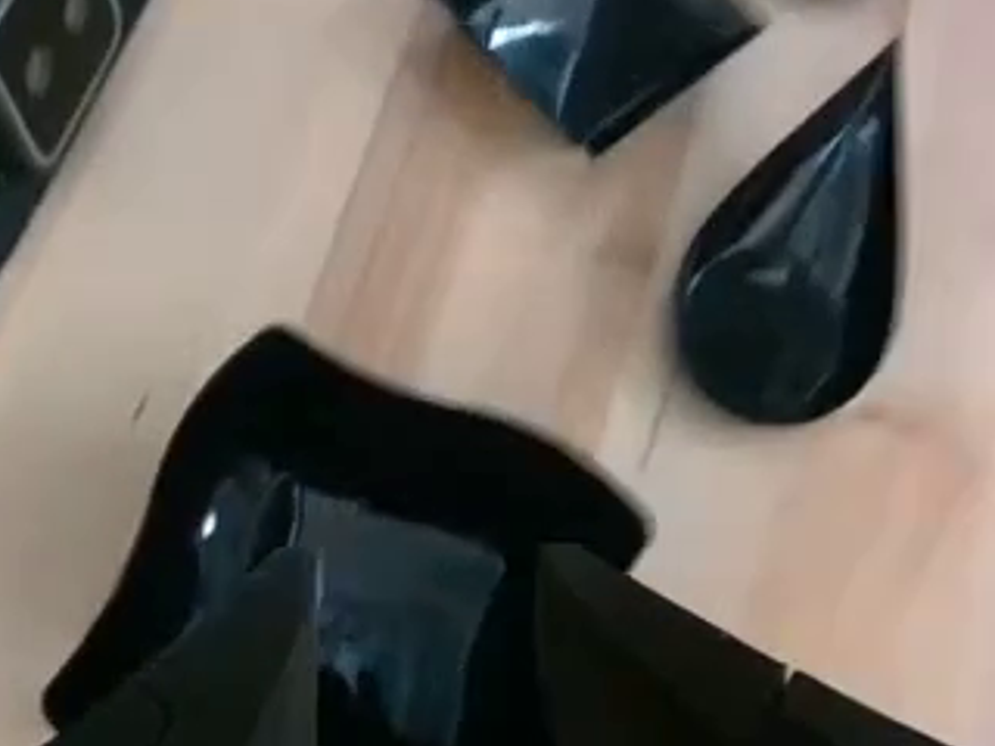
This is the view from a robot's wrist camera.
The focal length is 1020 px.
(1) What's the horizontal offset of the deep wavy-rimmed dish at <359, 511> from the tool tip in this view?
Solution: Left by 0.9 cm
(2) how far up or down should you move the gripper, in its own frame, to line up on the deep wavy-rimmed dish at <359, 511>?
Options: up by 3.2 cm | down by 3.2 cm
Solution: down by 3.2 cm
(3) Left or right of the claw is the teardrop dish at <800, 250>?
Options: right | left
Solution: right
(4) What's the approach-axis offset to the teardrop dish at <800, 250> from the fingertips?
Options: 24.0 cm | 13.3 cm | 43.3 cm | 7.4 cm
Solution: 13.3 cm
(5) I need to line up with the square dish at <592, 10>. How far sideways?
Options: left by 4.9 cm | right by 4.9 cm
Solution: right by 4.9 cm
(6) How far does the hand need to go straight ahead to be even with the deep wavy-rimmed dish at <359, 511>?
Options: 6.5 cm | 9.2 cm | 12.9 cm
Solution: 9.2 cm
